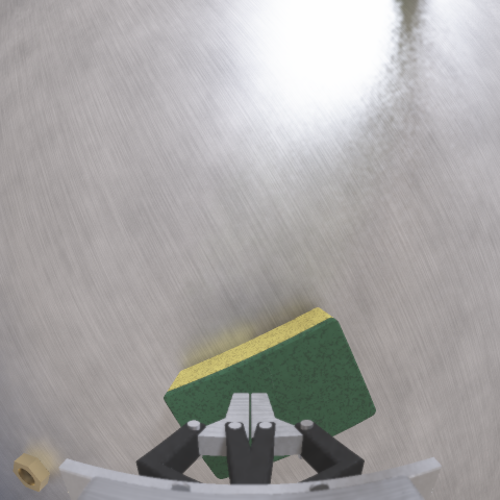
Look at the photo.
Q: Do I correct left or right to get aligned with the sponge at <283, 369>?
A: Right, I think.
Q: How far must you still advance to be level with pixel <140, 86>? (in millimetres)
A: Around 55 mm to go.
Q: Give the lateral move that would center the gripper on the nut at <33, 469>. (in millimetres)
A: It's 190 mm to the left.
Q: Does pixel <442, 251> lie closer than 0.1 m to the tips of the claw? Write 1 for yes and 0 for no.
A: 0
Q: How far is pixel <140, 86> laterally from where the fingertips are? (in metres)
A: Probably 0.080 m to the left.
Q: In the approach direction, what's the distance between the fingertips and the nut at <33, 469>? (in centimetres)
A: 3.7 cm ahead.
